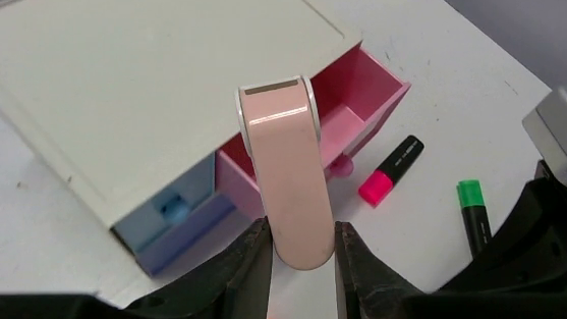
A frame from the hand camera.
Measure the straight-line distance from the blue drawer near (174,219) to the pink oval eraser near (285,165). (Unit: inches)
6.8 in
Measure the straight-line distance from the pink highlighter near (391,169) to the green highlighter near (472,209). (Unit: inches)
4.1 in
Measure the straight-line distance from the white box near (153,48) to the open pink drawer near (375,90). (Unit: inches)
7.0 in
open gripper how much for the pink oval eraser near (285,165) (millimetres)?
23 mm
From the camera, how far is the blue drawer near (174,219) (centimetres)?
28.1 cm
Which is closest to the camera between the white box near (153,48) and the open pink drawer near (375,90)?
The white box
